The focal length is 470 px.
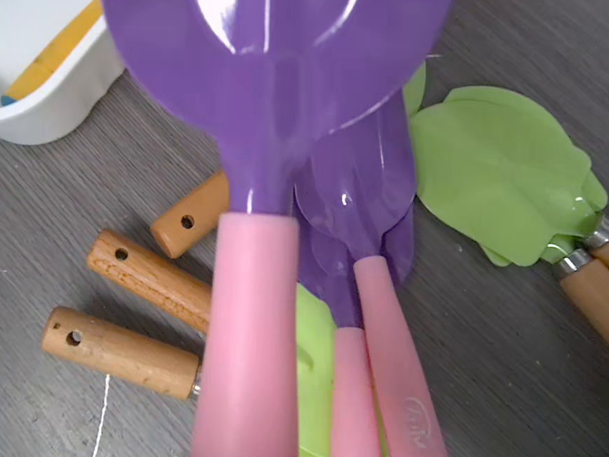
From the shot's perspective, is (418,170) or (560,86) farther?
(560,86)

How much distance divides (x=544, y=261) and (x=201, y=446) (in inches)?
10.09

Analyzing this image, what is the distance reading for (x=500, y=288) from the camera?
0.28 metres

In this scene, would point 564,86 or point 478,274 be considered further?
point 564,86

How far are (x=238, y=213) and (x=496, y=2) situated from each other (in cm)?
29.1

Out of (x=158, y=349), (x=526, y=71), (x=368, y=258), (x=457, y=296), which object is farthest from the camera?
(x=526, y=71)

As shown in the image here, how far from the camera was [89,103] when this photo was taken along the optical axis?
0.848ft

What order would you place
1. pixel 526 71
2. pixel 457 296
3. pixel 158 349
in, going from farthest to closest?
pixel 526 71, pixel 457 296, pixel 158 349

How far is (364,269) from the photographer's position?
256 millimetres

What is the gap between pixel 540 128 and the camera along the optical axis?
0.29m

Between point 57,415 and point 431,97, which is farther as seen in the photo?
point 431,97

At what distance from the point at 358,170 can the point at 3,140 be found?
0.21 meters

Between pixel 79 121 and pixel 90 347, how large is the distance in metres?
0.13

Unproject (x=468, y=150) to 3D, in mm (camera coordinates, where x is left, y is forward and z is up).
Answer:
(-88, 282, 41)

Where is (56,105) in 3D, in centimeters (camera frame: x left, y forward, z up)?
(12.9, 22.6, 5.9)

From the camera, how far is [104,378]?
0.811 ft

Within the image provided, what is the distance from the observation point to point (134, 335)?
9.10 inches

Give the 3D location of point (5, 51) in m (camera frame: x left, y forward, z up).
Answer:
(0.191, 0.273, 0.105)

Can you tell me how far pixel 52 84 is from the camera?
209 millimetres

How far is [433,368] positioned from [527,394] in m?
0.05

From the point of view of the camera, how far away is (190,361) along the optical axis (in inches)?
9.34

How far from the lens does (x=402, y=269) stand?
0.867 feet

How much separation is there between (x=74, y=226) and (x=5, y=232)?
0.04m
